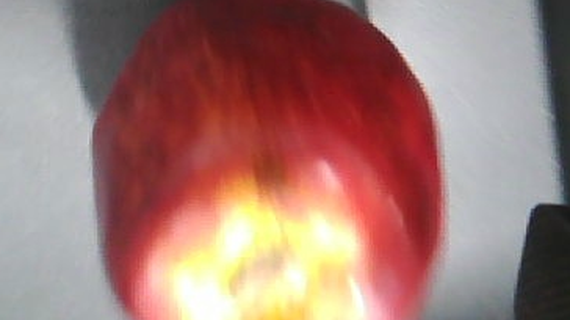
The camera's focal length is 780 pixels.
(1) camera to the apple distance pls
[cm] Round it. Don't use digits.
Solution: thirteen centimetres
